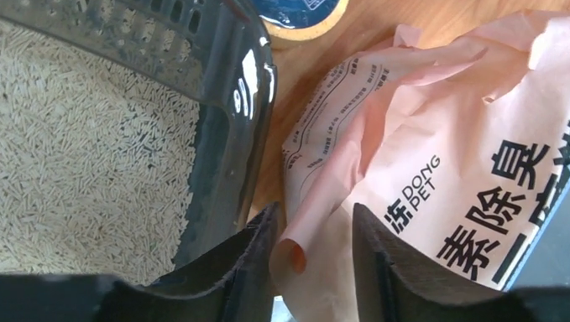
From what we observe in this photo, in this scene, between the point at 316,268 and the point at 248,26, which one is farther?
the point at 248,26

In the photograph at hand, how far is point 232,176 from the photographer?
0.207m

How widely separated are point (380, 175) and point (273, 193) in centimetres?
15.5

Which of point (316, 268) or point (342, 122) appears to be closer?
point (316, 268)

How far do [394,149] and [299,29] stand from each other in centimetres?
13.3

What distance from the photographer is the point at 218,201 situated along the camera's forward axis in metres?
0.205

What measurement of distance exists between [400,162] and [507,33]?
0.307 feet

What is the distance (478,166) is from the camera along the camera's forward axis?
6.95 inches

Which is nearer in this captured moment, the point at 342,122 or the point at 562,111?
the point at 562,111

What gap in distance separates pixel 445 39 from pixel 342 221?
1.012 feet

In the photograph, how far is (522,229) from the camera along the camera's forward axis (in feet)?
0.511

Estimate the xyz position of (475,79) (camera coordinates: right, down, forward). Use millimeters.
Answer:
(102, -44, 186)

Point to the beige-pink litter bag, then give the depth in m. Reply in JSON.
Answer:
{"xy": [460, 130], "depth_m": 0.183}

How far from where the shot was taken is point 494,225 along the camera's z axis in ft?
0.535

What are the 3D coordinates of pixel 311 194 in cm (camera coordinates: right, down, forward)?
(1.1, 1.4, 15.3)

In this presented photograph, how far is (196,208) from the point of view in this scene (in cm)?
28.3

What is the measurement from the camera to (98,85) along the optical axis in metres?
0.247

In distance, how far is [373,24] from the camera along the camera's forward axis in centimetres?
33.4
